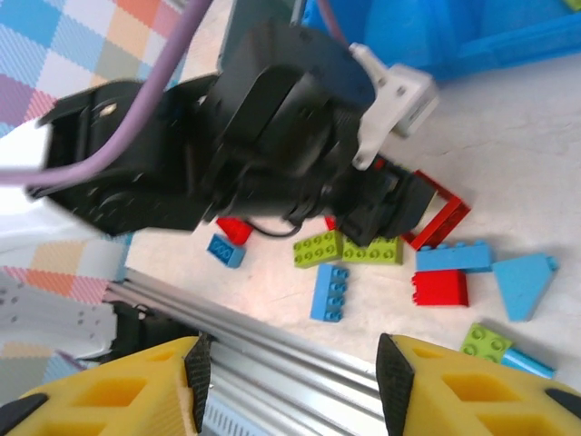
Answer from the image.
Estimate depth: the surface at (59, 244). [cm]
74.2 centimeters

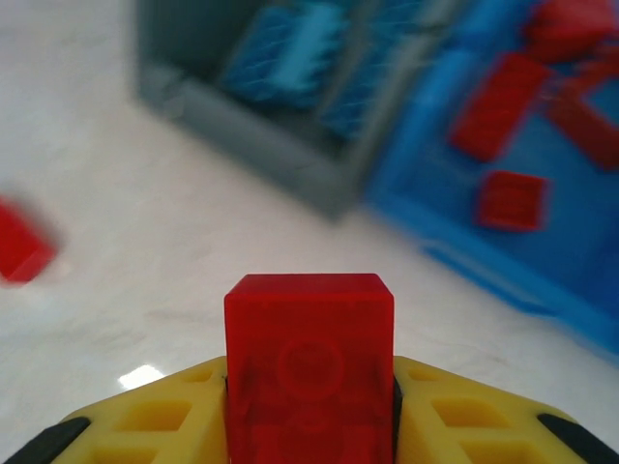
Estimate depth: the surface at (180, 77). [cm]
21.5 centimeters

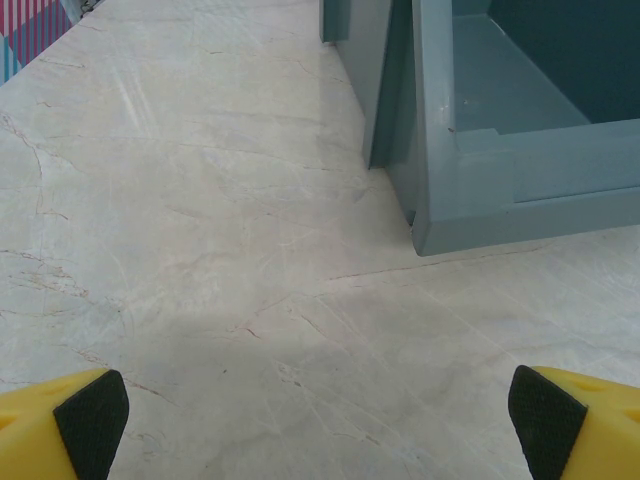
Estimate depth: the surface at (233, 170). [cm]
21.4 centimeters

